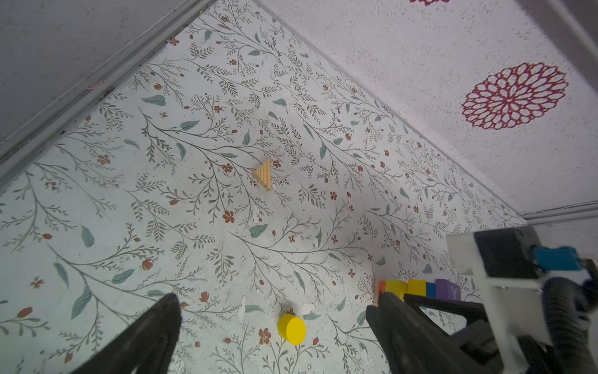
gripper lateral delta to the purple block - 23.0 centimetres to the right
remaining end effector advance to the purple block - 13.2 centimetres
